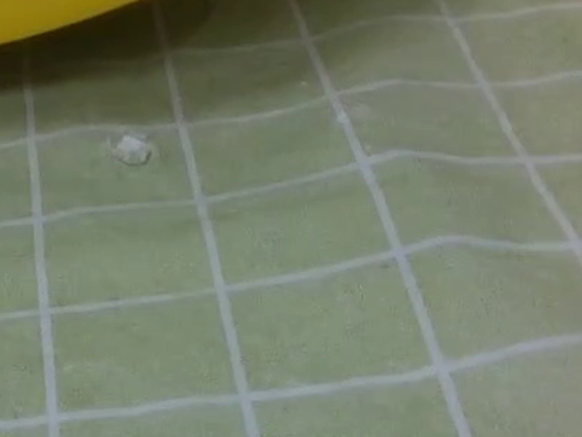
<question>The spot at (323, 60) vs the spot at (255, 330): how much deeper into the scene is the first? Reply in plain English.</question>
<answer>The spot at (323, 60) is farther by 9.6 cm.</answer>
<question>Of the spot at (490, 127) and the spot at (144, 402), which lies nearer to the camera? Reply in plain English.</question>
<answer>The spot at (144, 402), by the look of it.</answer>
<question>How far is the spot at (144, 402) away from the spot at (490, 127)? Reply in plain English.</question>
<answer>Around 14.8 cm.</answer>
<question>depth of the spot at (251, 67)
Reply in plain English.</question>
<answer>Looks like 42.0 cm.</answer>
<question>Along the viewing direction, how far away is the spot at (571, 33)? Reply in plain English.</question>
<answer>Its depth is about 43.9 cm.</answer>
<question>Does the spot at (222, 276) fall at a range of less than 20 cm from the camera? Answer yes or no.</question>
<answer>No.</answer>
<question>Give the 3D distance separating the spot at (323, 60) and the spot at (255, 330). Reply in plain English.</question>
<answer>Straight line: 12.6 cm.</answer>
